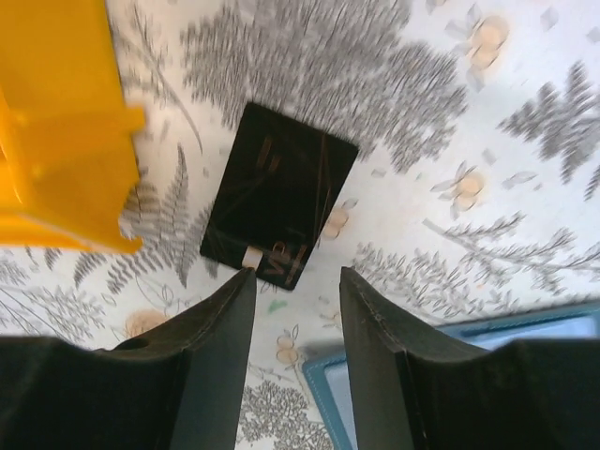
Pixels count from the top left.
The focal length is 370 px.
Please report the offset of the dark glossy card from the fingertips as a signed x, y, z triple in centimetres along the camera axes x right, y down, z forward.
-0.4, -4.8, 2.1
